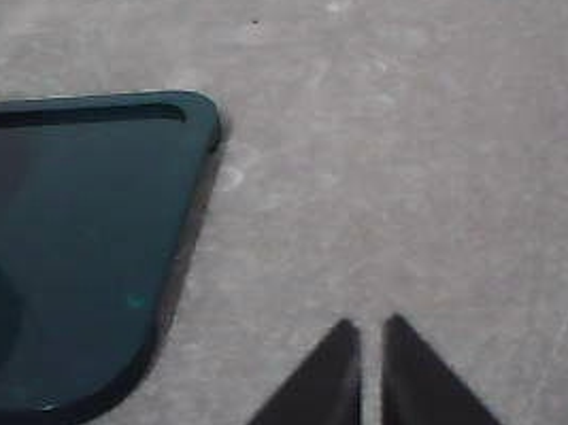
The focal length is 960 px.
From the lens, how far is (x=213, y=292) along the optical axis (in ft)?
1.014

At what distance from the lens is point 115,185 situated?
0.355m

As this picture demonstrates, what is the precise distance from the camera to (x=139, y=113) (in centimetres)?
39.0

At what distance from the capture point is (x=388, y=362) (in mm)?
110

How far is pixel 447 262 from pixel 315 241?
0.045 meters

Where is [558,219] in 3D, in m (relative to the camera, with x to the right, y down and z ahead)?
(0.090, 0.003, 0.310)

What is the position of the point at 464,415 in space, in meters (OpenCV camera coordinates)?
(0.018, 0.020, 0.095)

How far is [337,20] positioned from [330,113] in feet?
0.259

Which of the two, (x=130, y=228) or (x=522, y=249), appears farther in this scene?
(x=130, y=228)

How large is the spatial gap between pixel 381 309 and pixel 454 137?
3.61 inches

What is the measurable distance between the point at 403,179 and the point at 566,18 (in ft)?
0.438

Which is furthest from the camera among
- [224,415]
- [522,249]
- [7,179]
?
[7,179]

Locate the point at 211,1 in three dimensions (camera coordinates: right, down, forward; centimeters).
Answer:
(-3.6, -10.5, 47.3)

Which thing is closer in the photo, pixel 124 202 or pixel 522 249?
pixel 522 249

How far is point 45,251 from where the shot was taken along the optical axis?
0.331 m

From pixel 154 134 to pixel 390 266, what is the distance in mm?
121

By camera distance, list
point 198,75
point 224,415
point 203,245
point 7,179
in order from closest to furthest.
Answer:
point 224,415
point 203,245
point 7,179
point 198,75

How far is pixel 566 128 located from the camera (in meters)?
0.348

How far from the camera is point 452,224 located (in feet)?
1.037

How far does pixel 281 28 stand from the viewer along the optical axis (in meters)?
0.440

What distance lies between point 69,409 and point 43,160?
129mm

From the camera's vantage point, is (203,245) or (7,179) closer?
(203,245)

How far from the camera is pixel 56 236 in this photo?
13.25 inches
